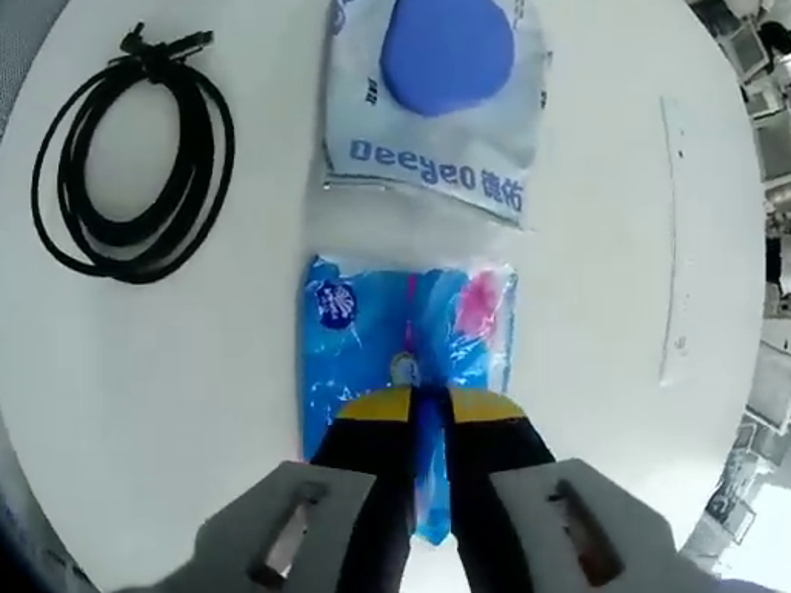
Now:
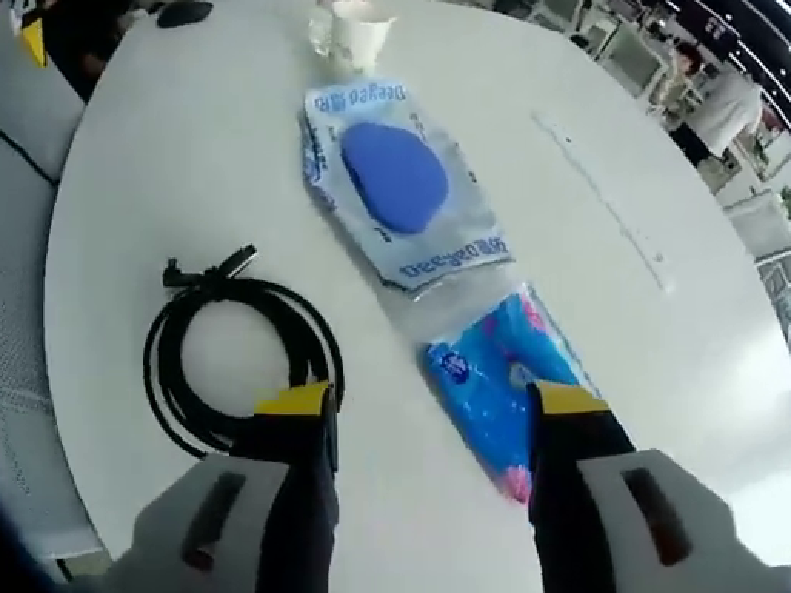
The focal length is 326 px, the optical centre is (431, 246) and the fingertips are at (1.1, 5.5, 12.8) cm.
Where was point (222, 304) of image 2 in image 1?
[155, 87]
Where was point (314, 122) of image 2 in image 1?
out of view
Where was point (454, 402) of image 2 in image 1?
[307, 344]
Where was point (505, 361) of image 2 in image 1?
[400, 343]
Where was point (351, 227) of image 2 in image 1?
[339, 61]
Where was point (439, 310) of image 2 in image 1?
[365, 225]
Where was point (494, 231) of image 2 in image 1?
[520, 176]
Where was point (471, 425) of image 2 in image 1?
[309, 384]
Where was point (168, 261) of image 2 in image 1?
[137, 24]
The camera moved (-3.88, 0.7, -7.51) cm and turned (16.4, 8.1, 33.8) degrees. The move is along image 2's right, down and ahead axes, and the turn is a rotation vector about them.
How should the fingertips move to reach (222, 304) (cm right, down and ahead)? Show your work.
Same point in image 1: (155, 87)
Lens distortion: too large to triangulate
Depth by eye ≈ 16.4 cm
Right of the camera ≈ -12.5 cm
Down from the camera ≈ 3.5 cm
From the fingertips = (right, down, depth) − fingertips = (-12.5, 3.5, 16.4) − (1.1, 5.5, 12.8) = (-13.6, -2.0, 3.6) cm
Is that point where the fingertips would close? no
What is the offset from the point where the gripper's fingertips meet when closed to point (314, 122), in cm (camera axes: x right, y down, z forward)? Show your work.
Same point in image 1: out of view, so can't triangulate
Depth by eye ≈ 24.7 cm
Right of the camera ≈ -9.8 cm
Down from the camera ≈ -10.4 cm
From the fingertips = (right, down, depth) − fingertips = (-9.8, -10.4, 24.7) − (1.1, 5.5, 12.8) = (-10.9, -15.9, 11.9) cm
Is that point where the fingertips would close? no
